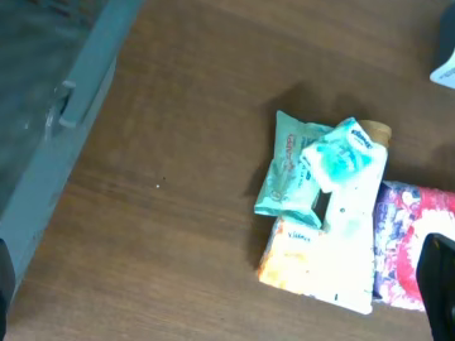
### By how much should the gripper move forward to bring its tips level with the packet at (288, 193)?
Around 0.303 meters

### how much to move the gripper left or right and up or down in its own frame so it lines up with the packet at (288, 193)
Right by 0.079 meters / down by 0.210 meters

